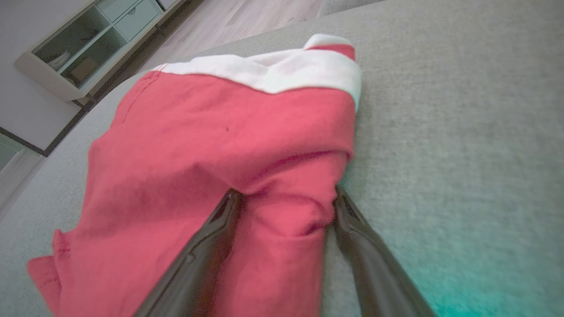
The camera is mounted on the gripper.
Question: Report the depth value at pixel (x=45, y=133). I need it in cm. Just the number.
Answer: 150.7

Question: I need the depth offset of pixel (x=206, y=43) relative to pixel (x=263, y=44), please. I need it in cm. Just the number.
Answer: 122.8

Question: Who's closer to the camera, pixel (x=140, y=38) or pixel (x=62, y=154)?
Answer: pixel (x=62, y=154)

Question: Can you measure pixel (x=54, y=196) to pixel (x=263, y=44) in cm? Just the number.
Answer: 30.5

Question: Give me the depth of pixel (x=54, y=196). I need it in cm. Just the number.
Answer: 25.2

Question: How far is pixel (x=206, y=43) to pixel (x=79, y=136) in cm? Just the number.
Answer: 140.0

